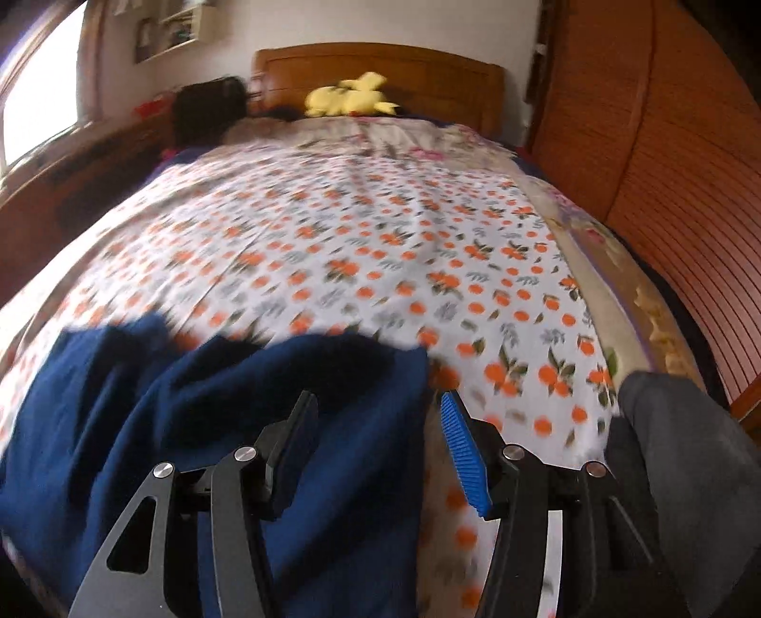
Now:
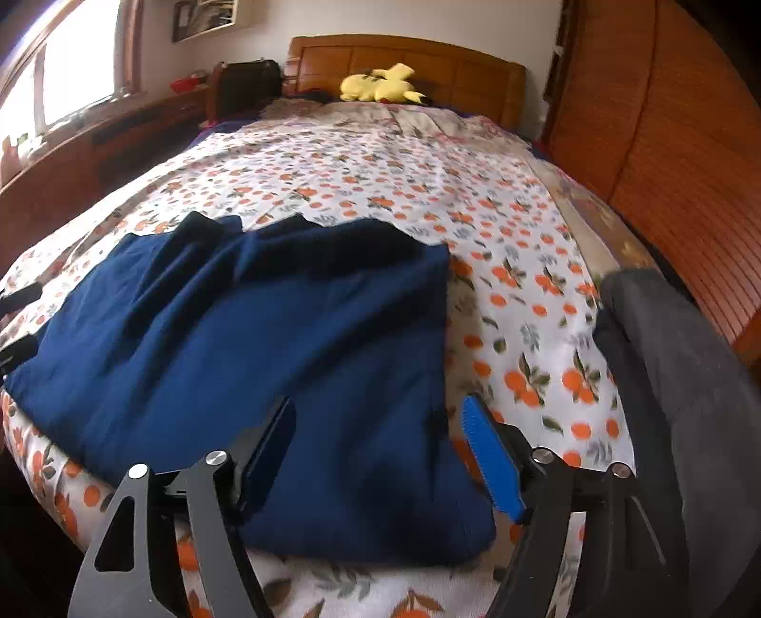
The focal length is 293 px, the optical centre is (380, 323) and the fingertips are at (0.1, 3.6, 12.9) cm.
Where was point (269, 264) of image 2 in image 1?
[192, 430]
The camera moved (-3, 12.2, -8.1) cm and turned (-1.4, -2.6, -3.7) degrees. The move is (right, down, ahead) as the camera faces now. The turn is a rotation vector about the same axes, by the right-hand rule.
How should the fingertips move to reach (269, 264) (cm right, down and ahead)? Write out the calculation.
In image 1: (192, 430)
Lens distortion: too large to triangulate
Depth ~ 26.3 cm
Right of the camera ~ -10.6 cm
Down from the camera ~ -5.7 cm
From the fingertips = (right, down, depth) - fingertips = (-10.6, -5.7, 26.3) - (0.1, 3.6, 12.9) = (-10.7, -9.3, 13.4) cm
Between the fingers? no
